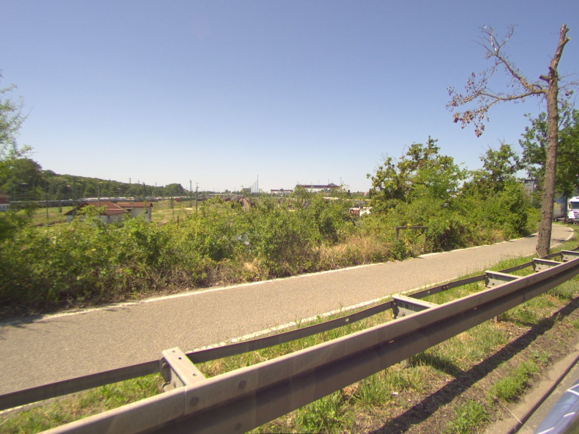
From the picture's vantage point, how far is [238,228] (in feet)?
23.6

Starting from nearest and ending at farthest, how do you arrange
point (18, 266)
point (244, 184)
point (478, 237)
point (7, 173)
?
point (7, 173) → point (18, 266) → point (244, 184) → point (478, 237)

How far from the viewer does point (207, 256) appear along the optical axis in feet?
19.9

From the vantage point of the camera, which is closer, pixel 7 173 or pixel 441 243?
pixel 7 173

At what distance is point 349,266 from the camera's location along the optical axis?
7784 mm

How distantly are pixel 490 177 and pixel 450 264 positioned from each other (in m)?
24.7

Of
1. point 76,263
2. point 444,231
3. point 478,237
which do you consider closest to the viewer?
point 76,263

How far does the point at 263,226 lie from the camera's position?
678 centimetres

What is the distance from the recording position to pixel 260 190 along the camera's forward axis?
330 inches

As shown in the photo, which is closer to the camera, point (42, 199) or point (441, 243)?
point (42, 199)

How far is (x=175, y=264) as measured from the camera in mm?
5949

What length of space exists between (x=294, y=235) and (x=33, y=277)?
4588 mm

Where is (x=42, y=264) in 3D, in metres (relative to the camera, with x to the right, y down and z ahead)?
(-3.16, 0.59, 4.62)

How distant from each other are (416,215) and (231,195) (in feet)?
26.6

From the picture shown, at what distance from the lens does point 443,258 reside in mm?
9594

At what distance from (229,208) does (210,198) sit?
1.57ft

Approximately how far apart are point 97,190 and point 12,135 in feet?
182

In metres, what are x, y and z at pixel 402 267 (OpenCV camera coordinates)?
(2.54, 1.09, 8.02)

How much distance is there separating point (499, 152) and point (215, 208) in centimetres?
2741

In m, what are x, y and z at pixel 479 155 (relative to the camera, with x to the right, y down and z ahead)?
(15.68, -4.90, 29.54)

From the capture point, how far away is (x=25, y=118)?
454cm

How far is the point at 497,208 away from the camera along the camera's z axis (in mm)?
18586

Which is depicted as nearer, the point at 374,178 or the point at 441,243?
the point at 441,243
